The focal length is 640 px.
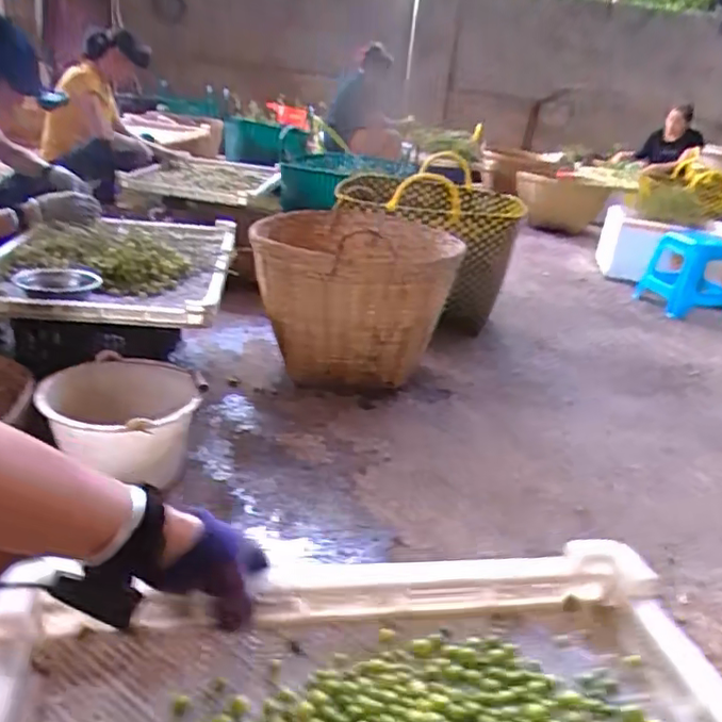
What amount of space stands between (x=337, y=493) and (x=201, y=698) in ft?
3.00

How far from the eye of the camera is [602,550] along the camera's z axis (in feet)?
2.13

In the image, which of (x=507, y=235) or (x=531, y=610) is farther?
(x=507, y=235)

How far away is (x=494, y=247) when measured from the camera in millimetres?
2212

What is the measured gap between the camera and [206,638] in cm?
55.1

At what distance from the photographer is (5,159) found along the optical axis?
1840 millimetres

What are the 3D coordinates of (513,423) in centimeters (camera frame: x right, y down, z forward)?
(41.0, 16.7, 170.7)

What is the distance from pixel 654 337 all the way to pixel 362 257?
126.9cm

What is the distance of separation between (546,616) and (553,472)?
936mm

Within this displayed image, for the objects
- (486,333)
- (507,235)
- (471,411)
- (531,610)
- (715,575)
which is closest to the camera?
(531,610)

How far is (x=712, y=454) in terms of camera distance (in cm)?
171.4

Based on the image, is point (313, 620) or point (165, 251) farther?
point (165, 251)

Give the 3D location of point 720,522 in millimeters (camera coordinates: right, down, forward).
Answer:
(800, 359, 1414)

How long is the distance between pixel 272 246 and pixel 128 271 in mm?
370

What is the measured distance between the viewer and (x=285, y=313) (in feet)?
5.63

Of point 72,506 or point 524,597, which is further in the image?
point 524,597

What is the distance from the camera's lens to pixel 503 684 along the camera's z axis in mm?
547

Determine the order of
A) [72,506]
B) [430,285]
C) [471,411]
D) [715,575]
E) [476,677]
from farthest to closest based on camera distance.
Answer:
1. [471,411]
2. [430,285]
3. [715,575]
4. [476,677]
5. [72,506]

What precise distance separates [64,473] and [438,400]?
152.4 cm

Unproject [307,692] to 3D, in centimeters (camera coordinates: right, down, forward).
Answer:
(-4.4, 27.0, 51.1)

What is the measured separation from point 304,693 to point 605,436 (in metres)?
1.29

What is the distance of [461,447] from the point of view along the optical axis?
5.315 ft

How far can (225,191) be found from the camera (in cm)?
268.8
